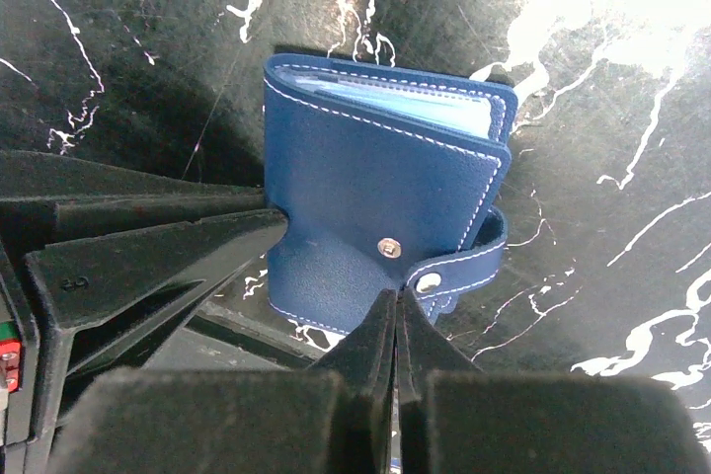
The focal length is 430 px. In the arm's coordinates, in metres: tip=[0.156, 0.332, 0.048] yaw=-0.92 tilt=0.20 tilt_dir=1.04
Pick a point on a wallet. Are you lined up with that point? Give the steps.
Wallet: pixel (387, 157)
Where the gripper would land: (398, 273)
Offset right in the picture ~ -0.003 m
Offset up in the picture ~ 0.047 m
Picture right, in the arm's axes = (cos(yaw), sin(yaw)) = (cos(-0.92), sin(-0.92)) = (0.606, -0.796)
Picture up, in the arm's axes = (-sin(yaw), cos(yaw)) = (0.796, 0.606)
Move = offset right * picture right + offset up * picture up = -0.003 * (0.606, -0.796) + 0.047 * (0.796, 0.606) = (0.036, 0.031) m
New position = tip + move = (0.156, 0.332) + (0.036, 0.031) = (0.192, 0.363) m
Distance to move = sqrt(0.036**2 + 0.031**2) = 0.048 m
Lined up (within 0.02 m)? 0.048 >= 0.02, so no
